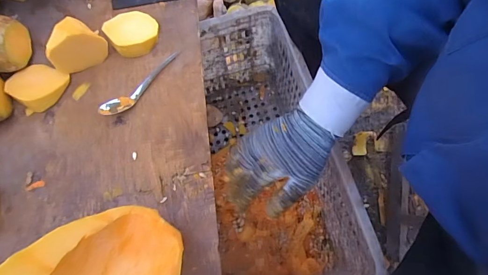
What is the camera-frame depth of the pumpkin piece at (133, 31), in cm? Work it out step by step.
Edge pixels: (101, 29), (159, 29)
Real size across the view: about 9.3 cm
Size in pixels = 159 - 101 = 58 px
Focal length: about 330 px
Distance = focal length * real size / size in pixels = 330 * 9.3 / 58 = 52.9 cm
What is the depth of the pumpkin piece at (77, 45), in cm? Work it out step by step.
Edge pixels: (54, 26), (104, 59)
Real size across the view: about 9.3 cm
Size in pixels = sqrt((104 - 54)^2 + (59 - 26)^2) = 60 px
Distance = focal length * real size / size in pixels = 330 * 9.3 / 60 = 51.2 cm
